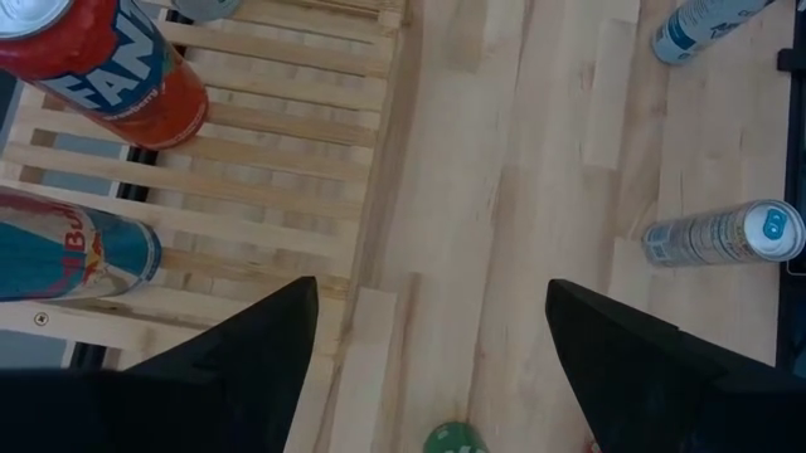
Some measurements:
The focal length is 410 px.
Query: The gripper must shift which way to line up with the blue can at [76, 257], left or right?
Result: Hmm, left.
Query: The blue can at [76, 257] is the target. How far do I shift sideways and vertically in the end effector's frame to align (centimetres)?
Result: Go 17.1 centimetres to the left and 2.4 centimetres down.
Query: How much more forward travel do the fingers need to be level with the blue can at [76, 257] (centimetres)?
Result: Around 8.3 centimetres to go.
